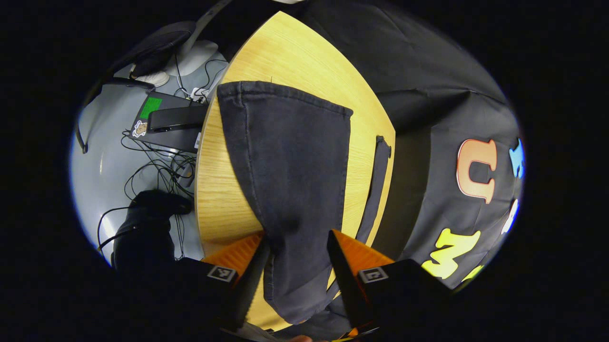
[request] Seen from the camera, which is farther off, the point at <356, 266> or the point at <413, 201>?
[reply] It would be the point at <413, 201>.
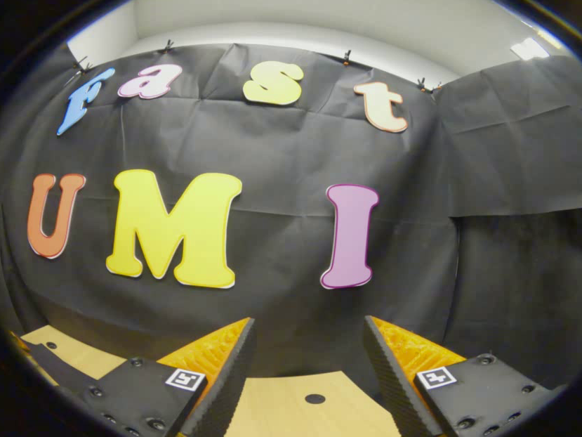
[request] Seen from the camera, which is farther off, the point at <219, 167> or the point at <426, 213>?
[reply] It would be the point at <426, 213>.
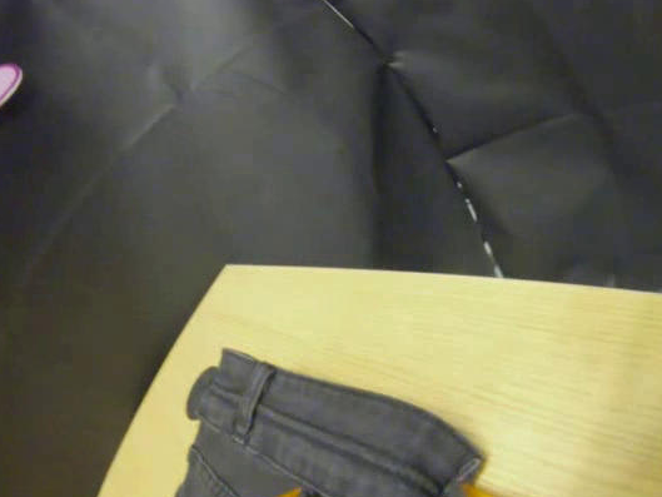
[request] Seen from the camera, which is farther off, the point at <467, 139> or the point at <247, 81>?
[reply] It would be the point at <467, 139>.
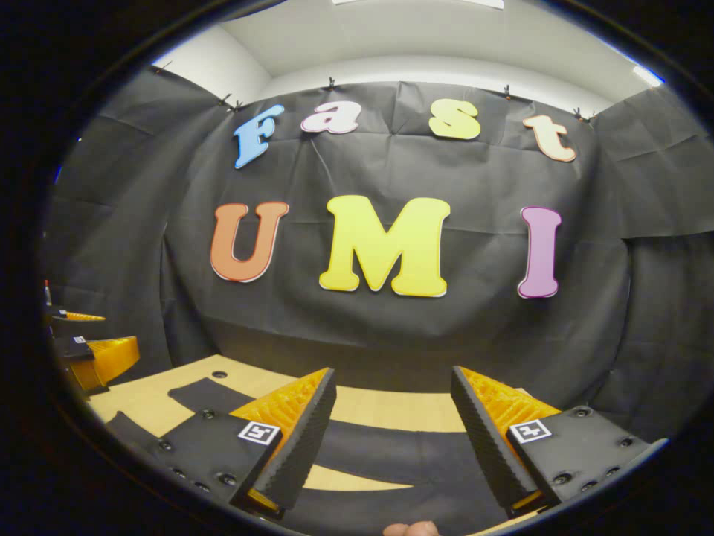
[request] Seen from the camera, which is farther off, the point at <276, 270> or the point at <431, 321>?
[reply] It would be the point at <276, 270>.
